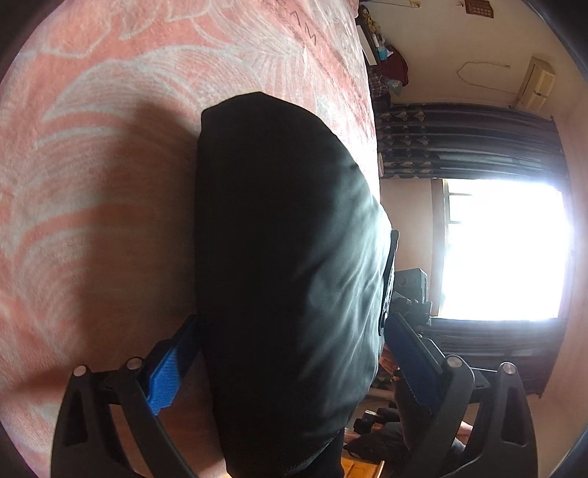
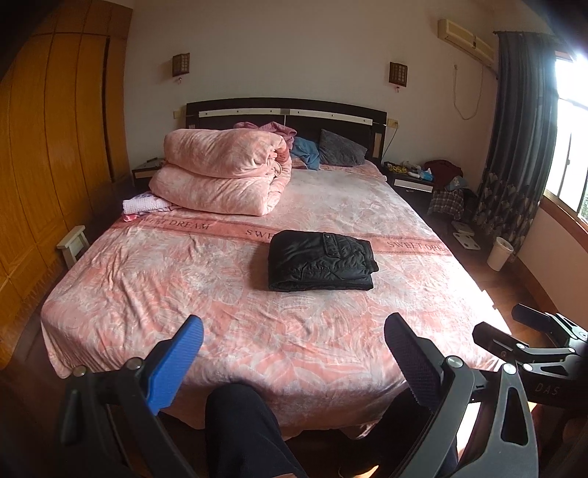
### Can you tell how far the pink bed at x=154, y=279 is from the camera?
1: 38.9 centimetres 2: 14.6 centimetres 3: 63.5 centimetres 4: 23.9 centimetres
3

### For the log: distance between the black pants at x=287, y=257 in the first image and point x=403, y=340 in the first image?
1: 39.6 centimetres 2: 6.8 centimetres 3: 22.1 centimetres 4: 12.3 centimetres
2

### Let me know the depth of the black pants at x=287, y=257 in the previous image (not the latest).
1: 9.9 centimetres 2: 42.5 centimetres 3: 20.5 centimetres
1

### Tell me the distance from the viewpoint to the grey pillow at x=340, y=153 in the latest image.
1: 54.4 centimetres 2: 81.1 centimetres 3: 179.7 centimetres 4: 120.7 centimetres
3

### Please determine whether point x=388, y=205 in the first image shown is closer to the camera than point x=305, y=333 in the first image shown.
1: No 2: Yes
1

